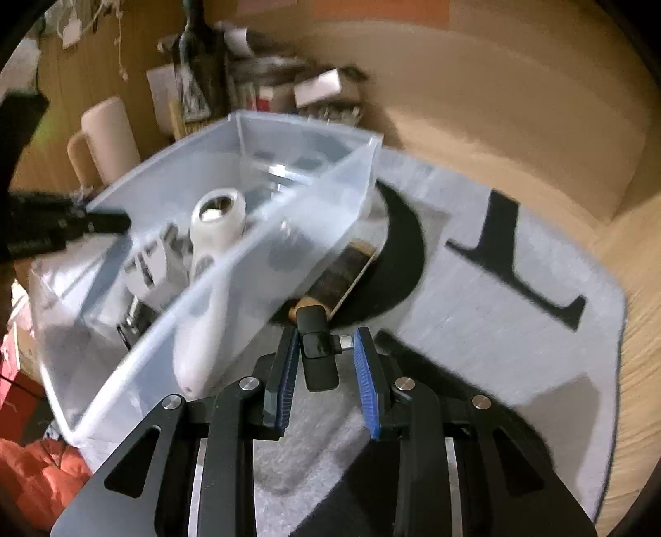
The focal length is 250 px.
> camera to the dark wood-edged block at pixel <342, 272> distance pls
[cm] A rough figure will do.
18cm
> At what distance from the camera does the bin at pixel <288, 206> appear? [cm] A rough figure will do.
12cm
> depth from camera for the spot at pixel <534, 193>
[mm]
262mm
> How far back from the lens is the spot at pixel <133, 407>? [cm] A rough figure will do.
7cm
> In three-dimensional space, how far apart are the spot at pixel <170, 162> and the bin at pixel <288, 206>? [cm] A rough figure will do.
15cm
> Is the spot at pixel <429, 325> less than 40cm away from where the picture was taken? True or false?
true
